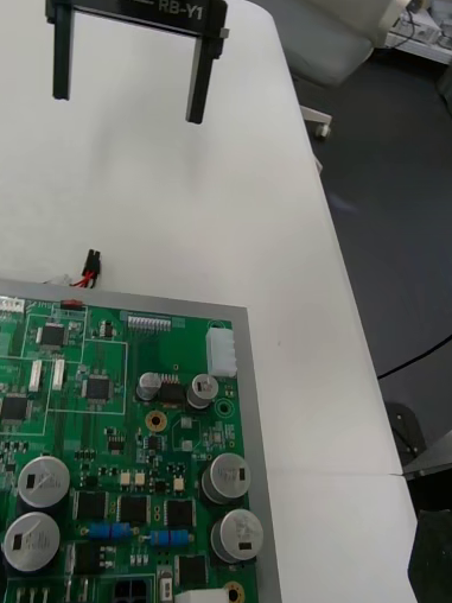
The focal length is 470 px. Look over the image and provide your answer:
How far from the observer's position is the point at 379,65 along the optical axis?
324.0 centimetres

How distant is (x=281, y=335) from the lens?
0.460 meters

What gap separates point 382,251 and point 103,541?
206.0cm

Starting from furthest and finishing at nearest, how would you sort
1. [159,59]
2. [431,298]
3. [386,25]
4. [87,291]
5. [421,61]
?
[421,61] > [431,298] > [386,25] > [159,59] > [87,291]

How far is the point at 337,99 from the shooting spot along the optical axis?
277.1 cm

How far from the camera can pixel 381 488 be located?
0.395 meters

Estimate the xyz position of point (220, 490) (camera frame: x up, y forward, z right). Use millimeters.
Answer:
(-75, 180, -2)

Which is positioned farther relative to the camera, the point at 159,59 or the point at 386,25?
the point at 386,25

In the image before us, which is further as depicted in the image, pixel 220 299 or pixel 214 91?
pixel 214 91

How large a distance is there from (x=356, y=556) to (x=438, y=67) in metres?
3.933

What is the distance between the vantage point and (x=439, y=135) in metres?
2.884

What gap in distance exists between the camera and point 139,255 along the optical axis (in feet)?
1.522

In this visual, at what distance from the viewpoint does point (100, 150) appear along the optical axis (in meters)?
0.535

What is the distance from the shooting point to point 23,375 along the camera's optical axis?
19.9cm

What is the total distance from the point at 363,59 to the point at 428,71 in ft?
7.175

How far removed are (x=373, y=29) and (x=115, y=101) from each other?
4.802ft

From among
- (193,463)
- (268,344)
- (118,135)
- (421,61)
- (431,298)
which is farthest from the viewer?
(421,61)

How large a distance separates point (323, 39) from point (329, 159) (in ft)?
2.562

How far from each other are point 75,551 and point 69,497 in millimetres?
20

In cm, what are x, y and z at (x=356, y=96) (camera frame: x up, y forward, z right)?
(124.0, 286.5, 79.0)

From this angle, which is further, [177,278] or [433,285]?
[433,285]

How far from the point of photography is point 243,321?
0.835 feet

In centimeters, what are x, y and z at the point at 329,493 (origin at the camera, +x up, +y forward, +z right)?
(-15.9, 38.0, 8.6)
